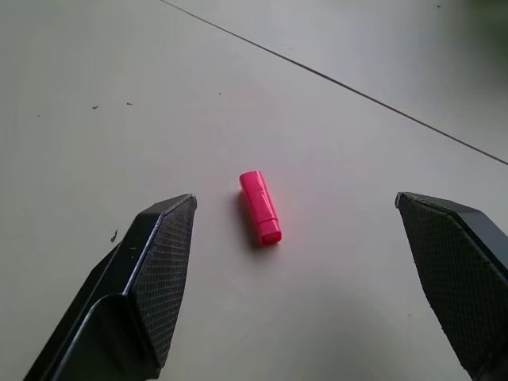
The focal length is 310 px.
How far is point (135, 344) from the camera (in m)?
0.06
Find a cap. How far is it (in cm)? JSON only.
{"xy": [261, 208], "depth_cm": 12.9}
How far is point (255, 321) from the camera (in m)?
0.11
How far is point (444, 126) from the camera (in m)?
0.17
